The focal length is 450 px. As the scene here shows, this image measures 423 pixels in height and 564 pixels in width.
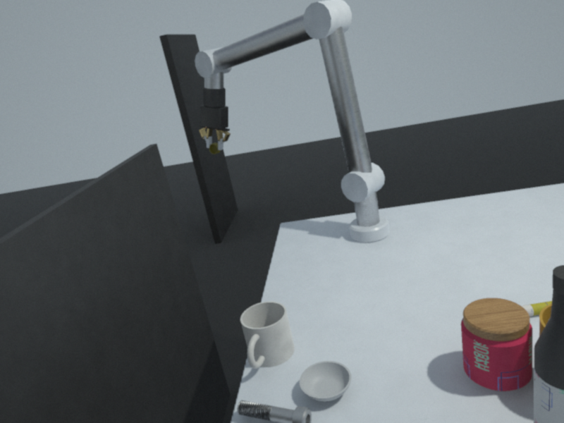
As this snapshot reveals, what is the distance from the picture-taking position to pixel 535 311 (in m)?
0.715

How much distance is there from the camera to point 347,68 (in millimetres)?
974

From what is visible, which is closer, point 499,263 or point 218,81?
point 499,263

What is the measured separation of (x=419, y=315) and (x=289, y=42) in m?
0.665

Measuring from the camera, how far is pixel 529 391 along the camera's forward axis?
58.8 centimetres

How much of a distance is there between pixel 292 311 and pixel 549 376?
1.595 ft

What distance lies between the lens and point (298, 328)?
81.4 centimetres

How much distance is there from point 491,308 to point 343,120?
0.540 meters

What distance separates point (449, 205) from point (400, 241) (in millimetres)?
234

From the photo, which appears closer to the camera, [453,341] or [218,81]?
[453,341]

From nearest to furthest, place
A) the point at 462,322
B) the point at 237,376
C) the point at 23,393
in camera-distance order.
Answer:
1. the point at 462,322
2. the point at 23,393
3. the point at 237,376

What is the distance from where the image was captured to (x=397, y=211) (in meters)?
1.219

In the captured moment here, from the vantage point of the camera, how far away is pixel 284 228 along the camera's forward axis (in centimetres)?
126.5

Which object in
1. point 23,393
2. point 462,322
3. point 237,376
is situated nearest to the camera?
point 462,322

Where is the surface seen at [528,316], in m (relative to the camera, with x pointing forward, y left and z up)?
(0.579, -0.318, -0.136)

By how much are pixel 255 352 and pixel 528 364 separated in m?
0.392

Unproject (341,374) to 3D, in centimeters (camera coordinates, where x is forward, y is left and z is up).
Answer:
(66.7, -8.9, -24.1)

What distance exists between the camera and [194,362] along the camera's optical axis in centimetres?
130.4

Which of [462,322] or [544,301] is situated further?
[544,301]

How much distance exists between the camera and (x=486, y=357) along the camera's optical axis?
58.0 centimetres

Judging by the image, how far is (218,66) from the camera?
1.245m

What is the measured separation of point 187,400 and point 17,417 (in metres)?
0.629

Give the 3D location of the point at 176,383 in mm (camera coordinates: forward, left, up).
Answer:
(1171, 275, -448)
